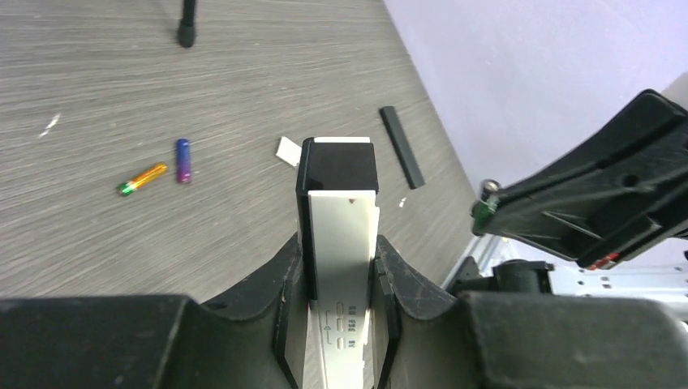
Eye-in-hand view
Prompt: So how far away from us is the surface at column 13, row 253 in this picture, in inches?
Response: 9.0 in

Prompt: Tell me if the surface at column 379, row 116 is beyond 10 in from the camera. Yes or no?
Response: yes

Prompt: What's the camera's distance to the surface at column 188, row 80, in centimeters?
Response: 36.0 cm

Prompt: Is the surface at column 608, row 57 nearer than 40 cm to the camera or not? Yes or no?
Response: no

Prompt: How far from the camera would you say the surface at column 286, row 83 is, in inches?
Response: 18.2 in

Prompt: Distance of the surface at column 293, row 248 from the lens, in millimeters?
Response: 120 mm

